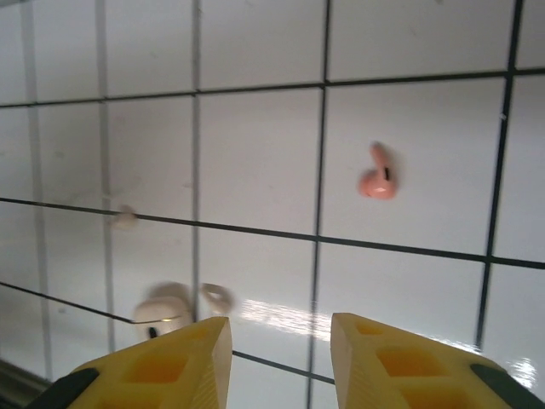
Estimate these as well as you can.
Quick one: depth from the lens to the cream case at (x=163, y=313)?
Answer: Approximately 264 mm.
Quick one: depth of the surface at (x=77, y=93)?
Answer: Approximately 306 mm.
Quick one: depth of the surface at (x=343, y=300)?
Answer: Approximately 224 mm.
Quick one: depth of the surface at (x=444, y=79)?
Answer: Approximately 187 mm.
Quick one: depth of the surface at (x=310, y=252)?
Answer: Approximately 230 mm.
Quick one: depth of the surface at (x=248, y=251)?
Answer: Approximately 250 mm.
